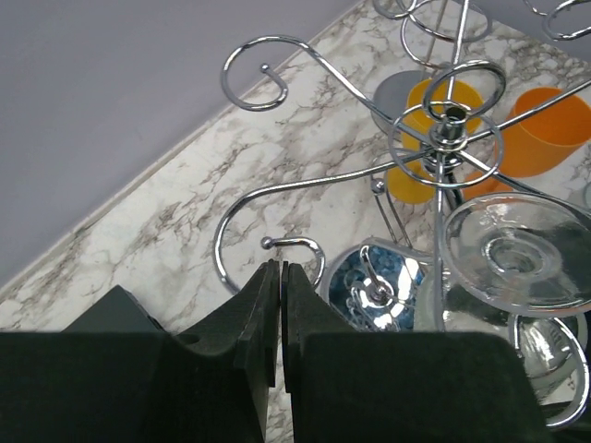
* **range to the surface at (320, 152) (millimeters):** 578
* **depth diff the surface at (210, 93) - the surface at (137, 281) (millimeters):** 95
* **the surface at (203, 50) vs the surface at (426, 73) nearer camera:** surface at (203, 50)
